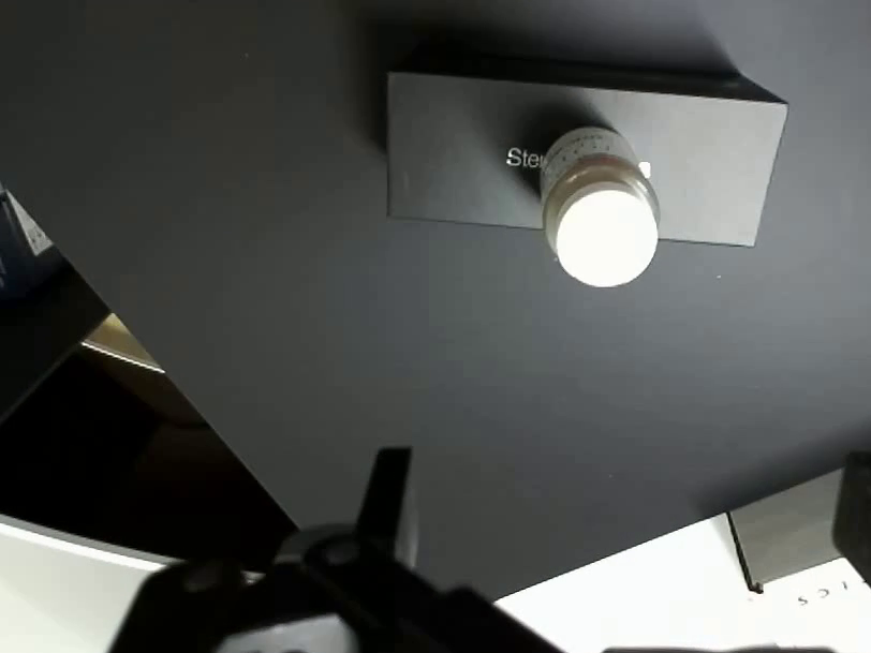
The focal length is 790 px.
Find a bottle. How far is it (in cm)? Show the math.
Location: (604, 216)
Edges: (542, 209), (657, 204)
Apparent span = √((657 − 542)² + (209 − 204)²) = 115 px
Actual span ≈ 4.8 cm
Depth = focal length × actual span / apparent span = 790 × 4.8 / 115 = 33.0 cm
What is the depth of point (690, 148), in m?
0.401
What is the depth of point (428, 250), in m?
0.544
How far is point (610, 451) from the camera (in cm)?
62.3
